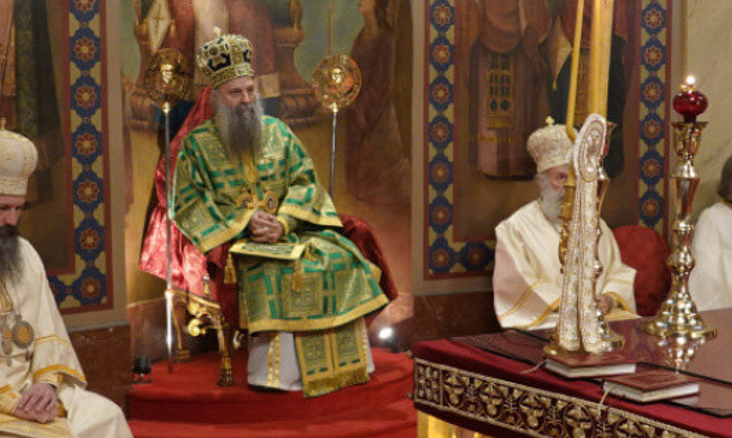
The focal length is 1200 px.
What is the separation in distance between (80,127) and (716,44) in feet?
14.7

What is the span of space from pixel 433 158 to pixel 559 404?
5.29m

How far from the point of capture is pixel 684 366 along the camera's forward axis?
285 centimetres

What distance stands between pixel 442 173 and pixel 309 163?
1293 millimetres

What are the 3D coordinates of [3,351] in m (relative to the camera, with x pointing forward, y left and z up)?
(5.26, 1.60, -0.59)

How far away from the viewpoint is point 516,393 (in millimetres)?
2906

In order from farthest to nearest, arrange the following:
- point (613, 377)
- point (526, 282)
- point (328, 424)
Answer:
1. point (526, 282)
2. point (328, 424)
3. point (613, 377)

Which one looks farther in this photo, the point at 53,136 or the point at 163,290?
the point at 163,290

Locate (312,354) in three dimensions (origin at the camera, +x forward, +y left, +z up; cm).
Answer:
(658, 30, -74)

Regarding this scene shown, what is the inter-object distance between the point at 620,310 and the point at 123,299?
3.04 m

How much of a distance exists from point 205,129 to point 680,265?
14.1 feet

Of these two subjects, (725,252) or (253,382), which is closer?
(253,382)

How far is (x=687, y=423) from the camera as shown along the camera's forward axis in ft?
8.13

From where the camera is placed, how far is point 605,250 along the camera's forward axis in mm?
7681

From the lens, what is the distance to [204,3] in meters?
7.71

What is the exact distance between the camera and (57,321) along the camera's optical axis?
547cm

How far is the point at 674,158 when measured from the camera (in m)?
8.66

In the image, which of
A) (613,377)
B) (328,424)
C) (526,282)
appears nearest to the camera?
(613,377)

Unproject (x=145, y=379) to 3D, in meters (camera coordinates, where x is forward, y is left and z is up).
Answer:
(6.88, 1.27, -0.92)

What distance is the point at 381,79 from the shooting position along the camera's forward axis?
8.12 m

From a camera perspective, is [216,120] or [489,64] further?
[489,64]

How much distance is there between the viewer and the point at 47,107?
6.52m

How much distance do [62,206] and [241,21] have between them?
1.97 m
